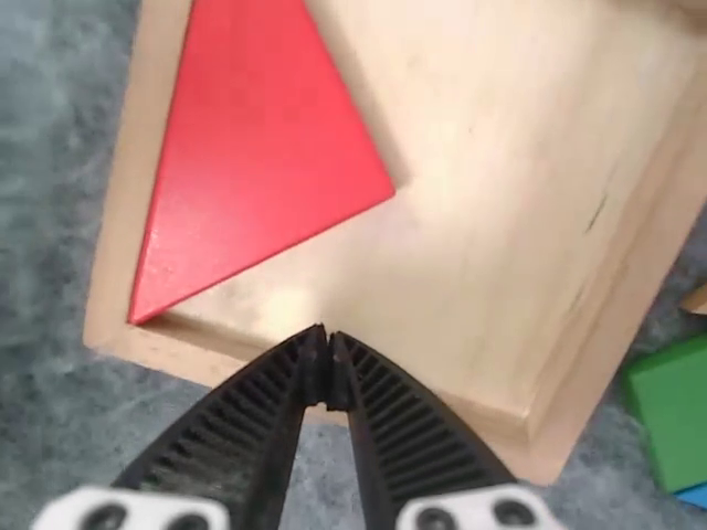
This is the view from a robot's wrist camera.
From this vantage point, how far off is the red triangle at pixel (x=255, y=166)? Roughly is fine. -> 14 cm from the camera.
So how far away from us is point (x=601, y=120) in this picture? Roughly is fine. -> It's 13 cm away.
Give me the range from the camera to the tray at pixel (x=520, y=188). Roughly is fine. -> 13 cm, roughly.
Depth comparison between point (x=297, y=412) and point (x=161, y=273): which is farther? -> That would be point (x=161, y=273).
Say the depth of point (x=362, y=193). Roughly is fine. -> I'd say 13 cm.
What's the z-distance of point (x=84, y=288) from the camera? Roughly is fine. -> Approximately 15 cm.
